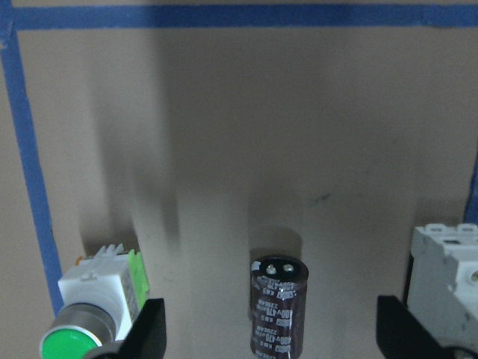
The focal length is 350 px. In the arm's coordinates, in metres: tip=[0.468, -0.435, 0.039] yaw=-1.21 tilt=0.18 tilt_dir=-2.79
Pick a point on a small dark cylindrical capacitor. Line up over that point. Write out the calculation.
Small dark cylindrical capacitor: at (279, 277)
Spot straight below the gripper: (265, 281)
Gap right in the image ~ 0.007 m
Gap up in the image ~ 0.002 m
Image right, in the arm's axes = (cos(yaw), sin(yaw)) = (cos(-1.21), sin(-1.21)) = (0.353, -0.936)
Image up, in the arm's axes = (-sin(yaw), cos(yaw)) = (0.936, 0.353)
Move = gap right * image right + gap up * image up = 0.007 * (0.353, -0.936) + 0.002 * (0.936, 0.353) = (0.004, -0.006) m
New position = tip + move = (0.468, -0.435) + (0.004, -0.006) = (0.472, -0.441) m
Distance to move = sqrt(0.004**2 + (-0.006)**2) = 0.007 m
Lined up already (within 0.02 m)? 0.007 < 0.02, so yes
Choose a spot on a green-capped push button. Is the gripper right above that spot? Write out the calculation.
Green-capped push button: at (65, 343)
Spot straight below the gripper: (265, 281)
Gap right in the image ~ -0.086 m
Gap up in the image ~ -0.004 m
Image right, in the arm's axes = (cos(yaw), sin(yaw)) = (cos(-1.21), sin(-1.21)) = (0.353, -0.936)
Image up, in the arm's axes = (-sin(yaw), cos(yaw)) = (0.936, 0.353)
Move = gap right * image right + gap up * image up = -0.086 * (0.353, -0.936) + (-0.004) * (0.936, 0.353) = (-0.034, 0.079) m
New position = tip + move = (0.468, -0.435) + (-0.034, 0.079) = (0.434, -0.356) m
Distance to move = sqrt((-0.034)**2 + 0.079**2) = 0.086 m
Lined up (within 0.02 m)? 0.086 >= 0.02, so no
